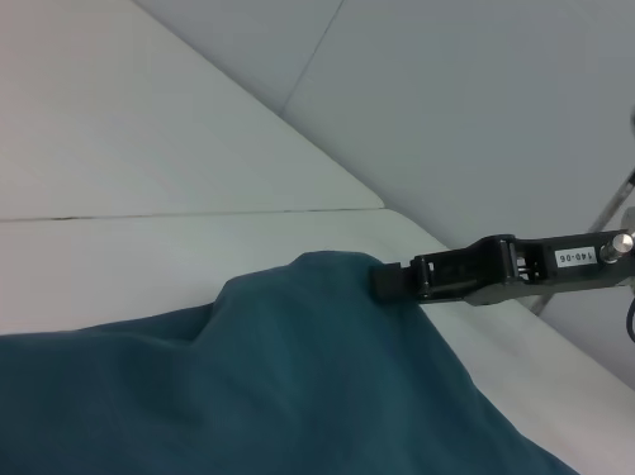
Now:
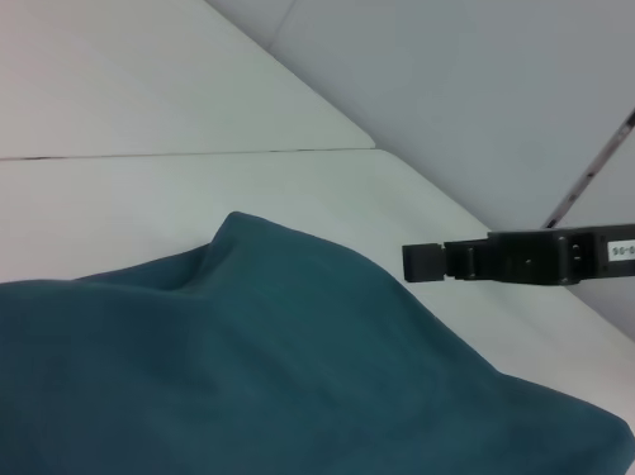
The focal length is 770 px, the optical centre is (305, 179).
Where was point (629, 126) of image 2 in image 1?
[631, 183]
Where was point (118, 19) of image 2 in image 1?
[138, 88]
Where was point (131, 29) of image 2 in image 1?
[150, 97]
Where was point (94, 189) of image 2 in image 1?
[118, 247]
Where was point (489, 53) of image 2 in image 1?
[493, 116]
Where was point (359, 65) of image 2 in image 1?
[367, 128]
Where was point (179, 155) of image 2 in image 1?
[196, 214]
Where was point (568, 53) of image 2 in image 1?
[568, 116]
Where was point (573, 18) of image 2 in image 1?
[572, 82]
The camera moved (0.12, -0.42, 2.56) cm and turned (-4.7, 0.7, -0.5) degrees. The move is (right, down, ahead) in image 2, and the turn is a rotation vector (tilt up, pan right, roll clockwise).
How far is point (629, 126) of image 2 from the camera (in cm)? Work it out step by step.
In image 1: (631, 183)
Lens distortion: small
Corrected for the turn = (631, 183) rotated by (4.7, -0.7, 0.5) degrees = (621, 123)
Shift in x = 621 - 629 = -8 px, too small to triangulate
Depth by eye ≈ 74.0 cm
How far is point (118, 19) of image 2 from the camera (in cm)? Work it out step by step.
In image 1: (138, 88)
Lens distortion: small
Corrected for the turn = (138, 88) rotated by (4.7, -0.7, 0.5) degrees = (127, 21)
Shift in x = 127 - 118 = 9 px, too small to triangulate
Depth by eye ≈ 72.2 cm
